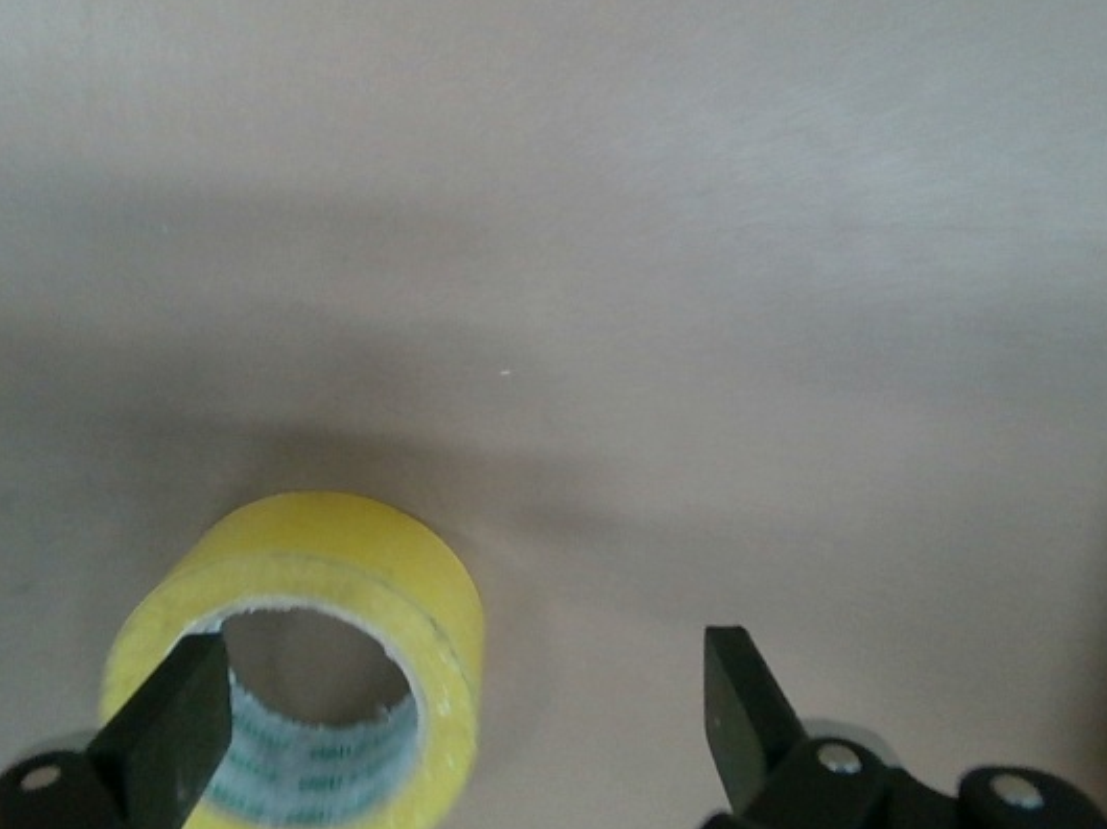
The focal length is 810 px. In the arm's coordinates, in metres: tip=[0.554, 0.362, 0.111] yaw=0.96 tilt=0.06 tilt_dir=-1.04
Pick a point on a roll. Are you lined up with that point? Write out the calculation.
Roll: at (299, 692)
Spot straight below the gripper: (493, 470)
Error right in the picture ≈ -0.071 m
Error up in the picture ≈ -0.083 m
Picture right, in the arm's axes = (cos(yaw), sin(yaw)) = (cos(0.96), sin(0.96)) = (0.574, 0.819)
Picture up, in the arm's axes = (-sin(yaw), cos(yaw)) = (-0.819, 0.574)
Move = error right * picture right + error up * picture up = -0.071 * (0.574, 0.819) + (-0.083) * (-0.819, 0.574) = (0.027, -0.106) m
New position = tip + move = (0.554, 0.362) + (0.027, -0.106) = (0.581, 0.256) m
Length of the move = sqrt(0.027^2 + (-0.106)^2) = 0.109 m
Lined up (within 0.02 m)? 0.109 >= 0.02, so no
